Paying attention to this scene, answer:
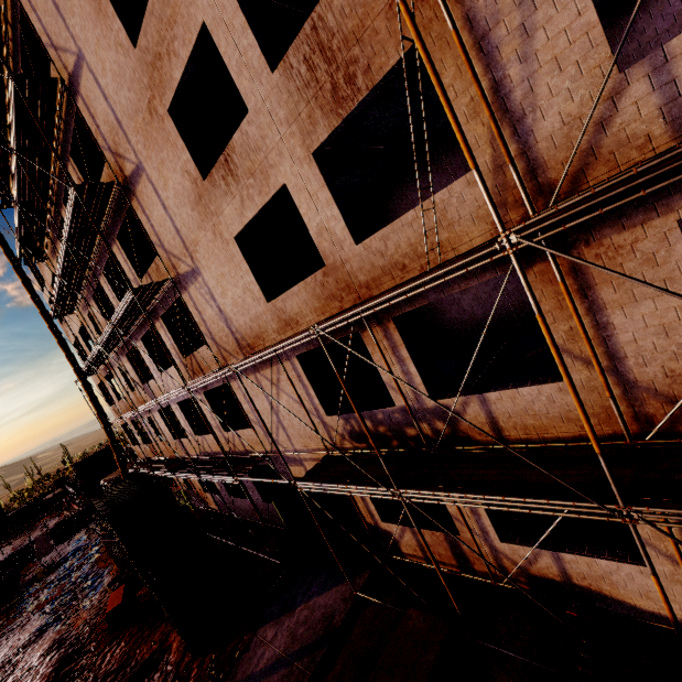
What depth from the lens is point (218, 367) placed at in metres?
14.6

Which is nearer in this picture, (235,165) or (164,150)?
(235,165)

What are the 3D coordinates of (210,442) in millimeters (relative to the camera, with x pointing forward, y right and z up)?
(18667, -6903, -5373)

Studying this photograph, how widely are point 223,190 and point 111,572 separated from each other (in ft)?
79.9

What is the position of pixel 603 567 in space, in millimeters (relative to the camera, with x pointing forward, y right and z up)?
(7219, 5371, -4656)

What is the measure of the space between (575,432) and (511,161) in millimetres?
4869

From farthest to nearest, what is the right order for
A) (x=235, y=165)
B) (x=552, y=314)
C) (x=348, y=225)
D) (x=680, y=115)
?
(x=235, y=165), (x=348, y=225), (x=552, y=314), (x=680, y=115)

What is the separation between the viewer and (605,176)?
4.87 metres

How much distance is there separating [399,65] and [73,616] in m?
28.4

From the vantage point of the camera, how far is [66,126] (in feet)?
48.1

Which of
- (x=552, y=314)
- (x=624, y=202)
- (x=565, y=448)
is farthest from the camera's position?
(x=565, y=448)

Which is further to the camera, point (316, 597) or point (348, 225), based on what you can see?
point (316, 597)

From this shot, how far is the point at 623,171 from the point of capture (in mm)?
4560

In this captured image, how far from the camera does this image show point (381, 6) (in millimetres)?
5756

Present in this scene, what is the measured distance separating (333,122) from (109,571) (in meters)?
28.5

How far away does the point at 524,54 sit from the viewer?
4.90 m

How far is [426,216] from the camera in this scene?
665 cm

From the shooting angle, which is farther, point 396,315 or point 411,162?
point 411,162

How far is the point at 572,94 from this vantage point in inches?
187

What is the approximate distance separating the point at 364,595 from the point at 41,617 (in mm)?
22796

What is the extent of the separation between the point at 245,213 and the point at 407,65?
6.14 metres

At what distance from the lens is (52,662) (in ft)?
50.9

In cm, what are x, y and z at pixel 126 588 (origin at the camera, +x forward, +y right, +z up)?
(1650, -1008, -1162)
